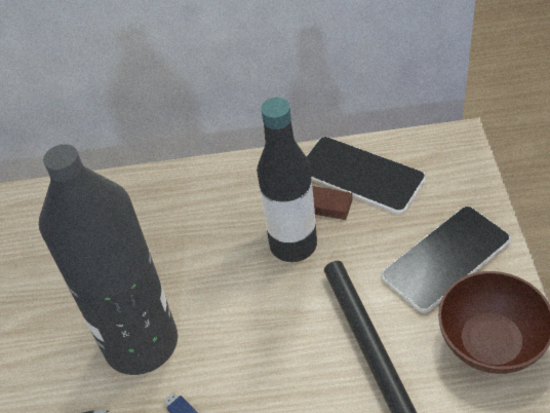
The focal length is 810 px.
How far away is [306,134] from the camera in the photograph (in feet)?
4.133

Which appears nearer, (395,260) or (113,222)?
(113,222)

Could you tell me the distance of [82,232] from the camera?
0.730m

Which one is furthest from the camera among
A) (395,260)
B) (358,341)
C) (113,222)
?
(395,260)

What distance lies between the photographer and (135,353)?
2.888 feet

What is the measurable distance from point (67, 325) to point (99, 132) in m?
0.354

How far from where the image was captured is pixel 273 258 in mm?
999

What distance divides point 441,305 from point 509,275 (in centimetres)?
8.5

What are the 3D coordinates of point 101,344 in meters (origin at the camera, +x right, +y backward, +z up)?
(-0.188, -0.881, -0.149)

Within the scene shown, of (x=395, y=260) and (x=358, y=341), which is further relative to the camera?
(x=395, y=260)

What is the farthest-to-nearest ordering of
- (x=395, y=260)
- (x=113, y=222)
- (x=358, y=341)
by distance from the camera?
(x=395, y=260)
(x=358, y=341)
(x=113, y=222)

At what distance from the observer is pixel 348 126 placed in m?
1.256

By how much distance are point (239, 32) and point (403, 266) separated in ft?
1.285

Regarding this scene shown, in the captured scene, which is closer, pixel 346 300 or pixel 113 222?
pixel 113 222

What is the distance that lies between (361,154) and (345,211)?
0.107 m

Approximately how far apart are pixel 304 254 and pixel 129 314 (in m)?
0.247

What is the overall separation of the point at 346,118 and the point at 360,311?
0.419 metres

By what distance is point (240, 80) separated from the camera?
3.821 ft

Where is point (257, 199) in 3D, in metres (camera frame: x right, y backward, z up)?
(-0.023, -1.061, 0.009)

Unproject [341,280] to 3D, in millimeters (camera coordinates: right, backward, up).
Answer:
(76, -937, -86)

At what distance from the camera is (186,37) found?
1.098m

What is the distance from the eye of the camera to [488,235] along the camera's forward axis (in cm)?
97.8

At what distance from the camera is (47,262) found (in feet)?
3.376
